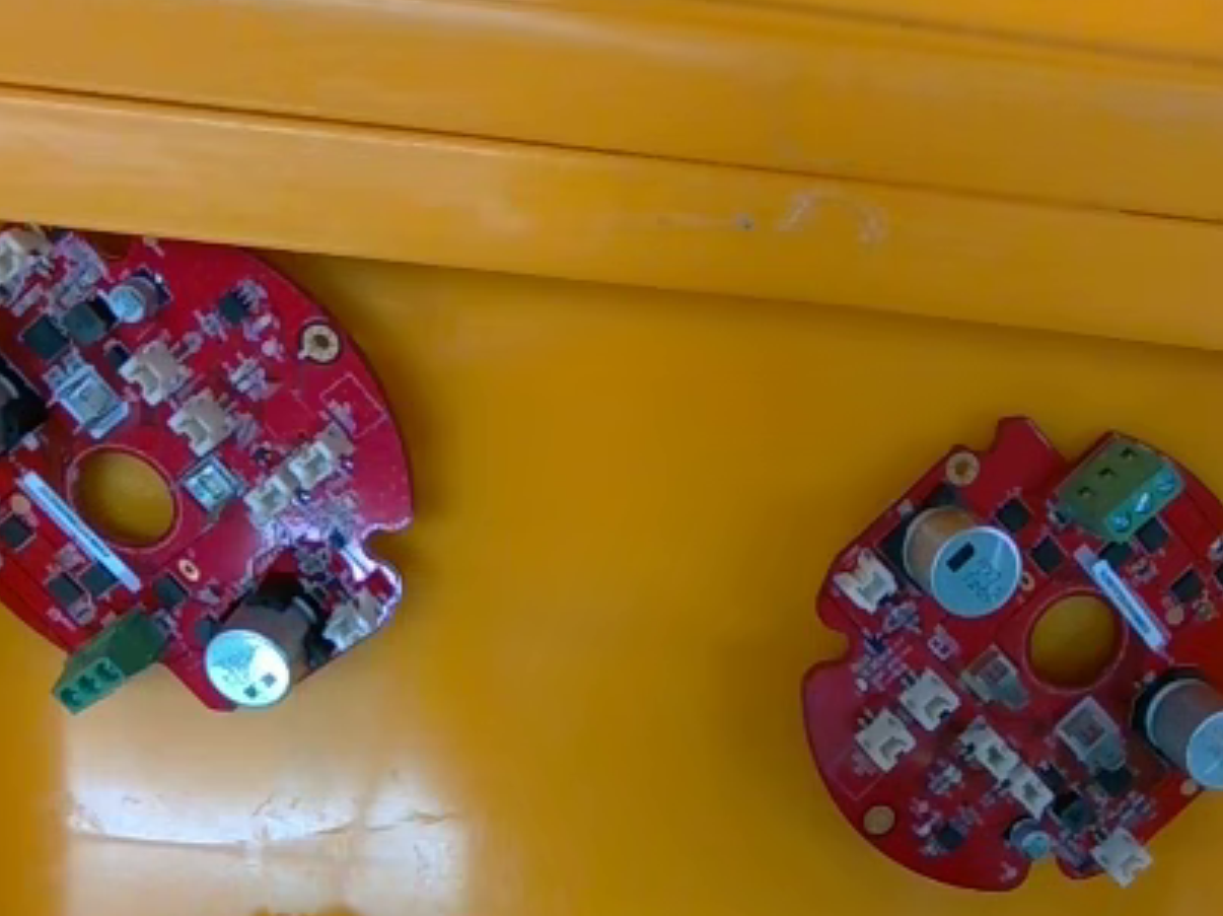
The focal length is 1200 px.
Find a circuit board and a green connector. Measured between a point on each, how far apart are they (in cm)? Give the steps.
Circuit board: pixel (944, 747), depth ≈ 22.4 cm
Green connector: pixel (132, 643), depth ≈ 21.6 cm
Gap across the image ≈ 15.1 cm
Depth gap = 22.4 − 21.6 = 0.8 cm
Total distance = √(gap across the image² + depth gap²) = √(15.1² + 0.8²) = 15.1 cm
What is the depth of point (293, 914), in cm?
25.2
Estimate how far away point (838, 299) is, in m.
0.144
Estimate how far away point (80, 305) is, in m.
0.192
